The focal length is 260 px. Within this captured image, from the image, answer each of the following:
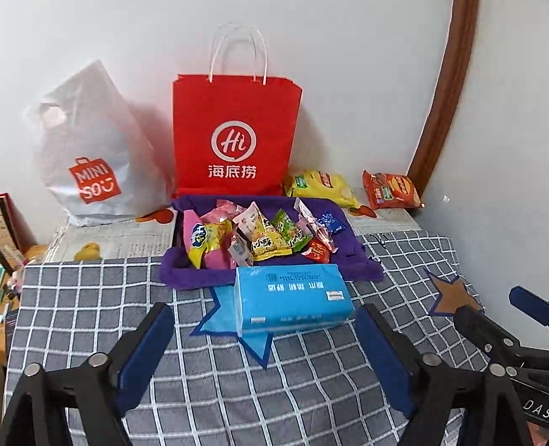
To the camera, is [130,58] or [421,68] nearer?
[130,58]

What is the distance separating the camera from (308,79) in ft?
1.698

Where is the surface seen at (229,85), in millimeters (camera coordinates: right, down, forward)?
(-74, -236, 394)

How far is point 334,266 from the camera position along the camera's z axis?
0.388m

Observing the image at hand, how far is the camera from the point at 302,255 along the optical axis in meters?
0.443

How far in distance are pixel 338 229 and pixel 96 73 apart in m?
0.519

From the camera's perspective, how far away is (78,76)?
25.3cm

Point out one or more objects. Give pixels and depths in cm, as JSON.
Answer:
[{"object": "grey checked tablecloth", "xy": [269, 386], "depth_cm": 27.8}, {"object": "yellow chip bag", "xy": [318, 188], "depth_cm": 60.0}, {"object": "purple cloth", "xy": [185, 277], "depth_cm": 35.9}, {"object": "red paper bag", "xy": [236, 137], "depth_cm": 46.3}, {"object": "blue tissue pack", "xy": [290, 300], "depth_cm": 32.5}, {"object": "orange chip bag", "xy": [390, 190], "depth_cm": 66.6}]

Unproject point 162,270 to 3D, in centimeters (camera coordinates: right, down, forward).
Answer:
(-17.3, 7.2, 36.9)

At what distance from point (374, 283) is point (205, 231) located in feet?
1.019

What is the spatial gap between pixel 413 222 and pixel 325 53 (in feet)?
1.600

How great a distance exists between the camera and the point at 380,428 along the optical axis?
24.0 centimetres

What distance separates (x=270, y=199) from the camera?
1.802ft

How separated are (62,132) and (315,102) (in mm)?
526

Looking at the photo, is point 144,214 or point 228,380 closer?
point 228,380

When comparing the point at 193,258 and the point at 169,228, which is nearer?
the point at 193,258

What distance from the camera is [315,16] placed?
1.371 ft

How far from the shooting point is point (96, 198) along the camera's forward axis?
410 millimetres
